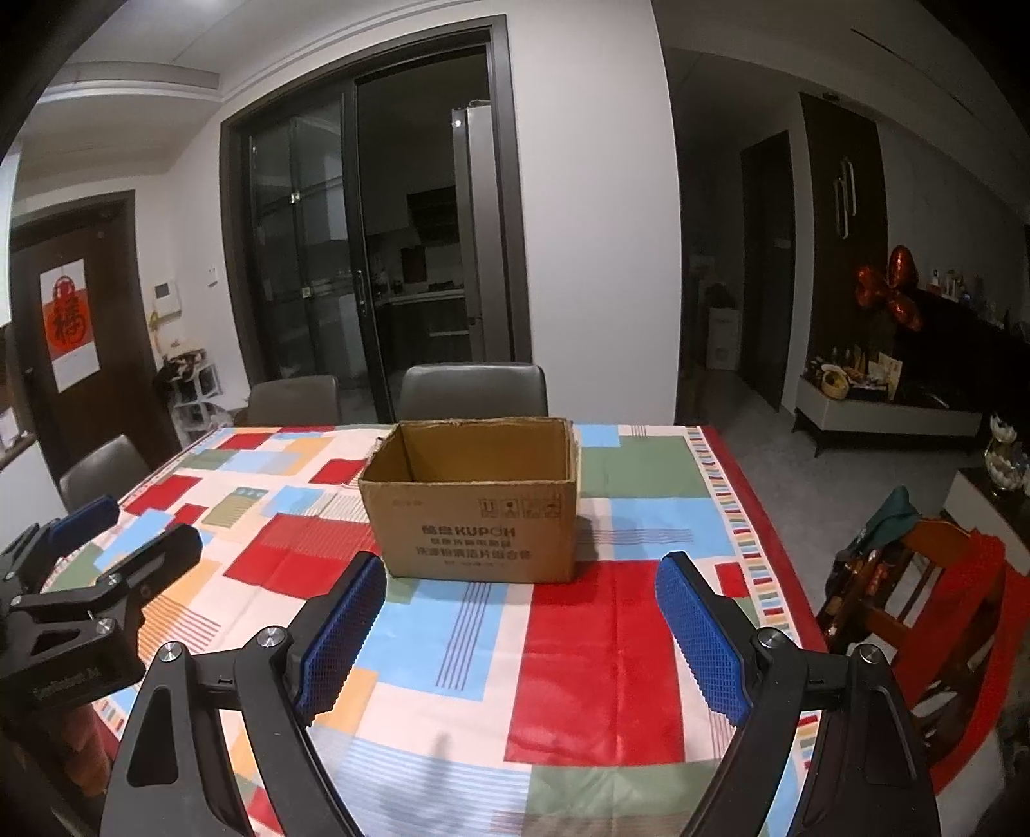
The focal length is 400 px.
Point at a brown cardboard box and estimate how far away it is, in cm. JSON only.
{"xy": [463, 501], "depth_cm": 39.9}
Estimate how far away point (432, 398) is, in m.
0.96
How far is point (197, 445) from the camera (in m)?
0.93
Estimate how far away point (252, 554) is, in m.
0.51
